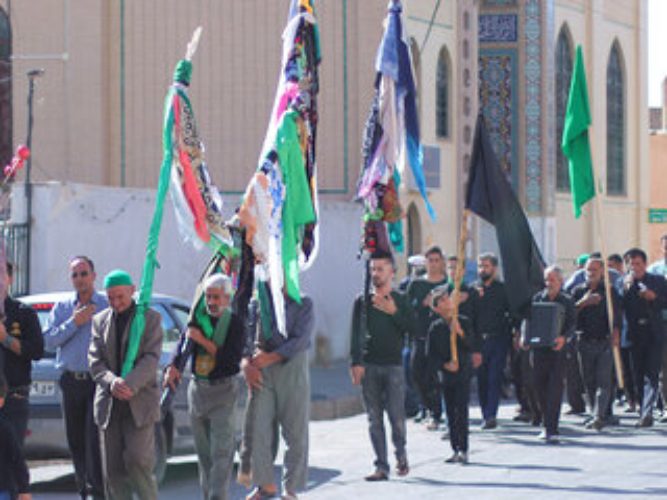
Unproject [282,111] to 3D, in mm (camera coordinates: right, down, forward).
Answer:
(-399, -1082, 14584)

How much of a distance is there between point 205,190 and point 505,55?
72.1 feet

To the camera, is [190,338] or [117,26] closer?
[190,338]

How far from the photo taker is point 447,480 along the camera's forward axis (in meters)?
15.2

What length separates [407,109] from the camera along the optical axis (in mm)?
17568

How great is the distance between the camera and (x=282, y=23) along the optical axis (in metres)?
30.6

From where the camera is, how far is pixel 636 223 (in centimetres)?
4339

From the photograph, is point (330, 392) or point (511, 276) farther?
point (330, 392)

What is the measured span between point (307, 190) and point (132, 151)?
55.6 feet

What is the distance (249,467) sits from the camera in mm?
13464

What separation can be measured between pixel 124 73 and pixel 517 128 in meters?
8.59

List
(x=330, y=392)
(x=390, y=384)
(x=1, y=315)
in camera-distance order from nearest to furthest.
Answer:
(x=1, y=315) → (x=390, y=384) → (x=330, y=392)

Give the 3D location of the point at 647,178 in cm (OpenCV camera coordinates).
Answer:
(736, -169, 4392)

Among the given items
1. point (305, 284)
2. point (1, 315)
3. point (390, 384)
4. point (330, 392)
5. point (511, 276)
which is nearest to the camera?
point (1, 315)

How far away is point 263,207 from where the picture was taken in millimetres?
13671

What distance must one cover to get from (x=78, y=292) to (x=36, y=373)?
1.83 meters

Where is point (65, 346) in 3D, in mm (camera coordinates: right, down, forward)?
(-1879, 680, 13039)

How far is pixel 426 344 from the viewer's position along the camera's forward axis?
18.7 m

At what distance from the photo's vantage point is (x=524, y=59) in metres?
35.6

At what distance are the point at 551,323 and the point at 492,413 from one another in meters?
2.20

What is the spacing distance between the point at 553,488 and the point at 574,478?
744 mm

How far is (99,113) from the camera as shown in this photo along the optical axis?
30.7 m

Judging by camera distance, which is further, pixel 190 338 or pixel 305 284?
pixel 305 284
